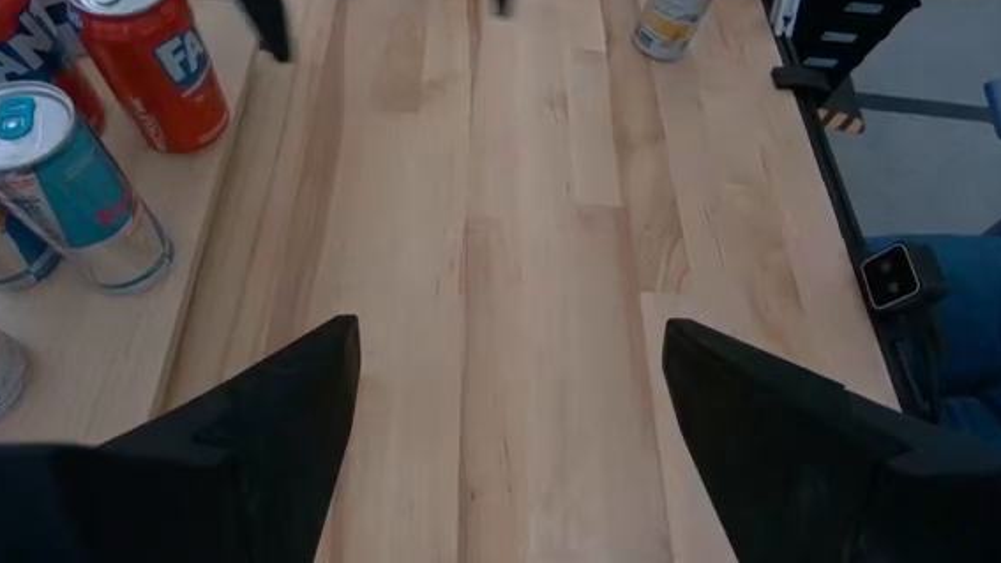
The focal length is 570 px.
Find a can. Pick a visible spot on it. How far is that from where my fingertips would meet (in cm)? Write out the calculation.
Where the fingertips would meet: at (528, 350), depth ~ 11.0 cm
Can: at (18, 138), depth ~ 25.9 cm
Forward = object depth - fingertip depth = 25.9 - 11.0 = 14.9 cm
Right of the fingertips ~ -21.9 cm
Down from the fingertips ~ -7.0 cm
Straight-line distance = sqrt(forward**2 + right**2 + down**2) = sqrt(14.9**2 + (-21.9)**2 + (-7.0)**2) = 27.4 cm
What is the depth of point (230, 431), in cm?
6.2
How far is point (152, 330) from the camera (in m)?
0.35
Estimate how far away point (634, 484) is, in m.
0.38
